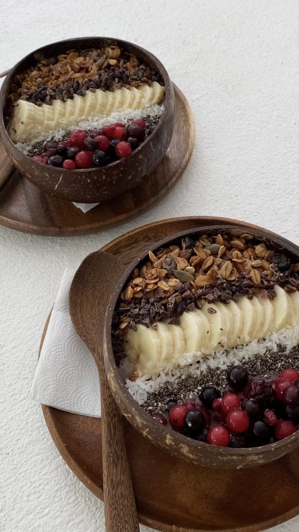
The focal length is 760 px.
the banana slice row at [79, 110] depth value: 59.7 cm
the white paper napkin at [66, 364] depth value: 51.0 cm
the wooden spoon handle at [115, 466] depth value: 46.6 cm
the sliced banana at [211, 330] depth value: 48.8 cm
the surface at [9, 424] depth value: 52.4 cm
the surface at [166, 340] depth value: 48.0 cm
